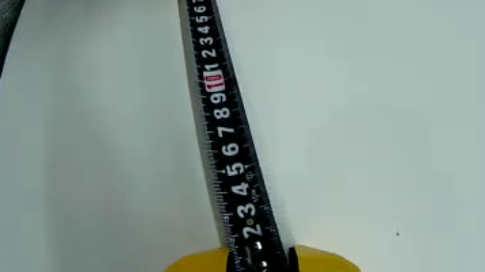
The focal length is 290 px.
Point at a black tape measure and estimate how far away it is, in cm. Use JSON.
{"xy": [240, 198], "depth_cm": 11.9}
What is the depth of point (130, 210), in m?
0.132
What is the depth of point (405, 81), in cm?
16.7
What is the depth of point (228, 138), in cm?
13.4
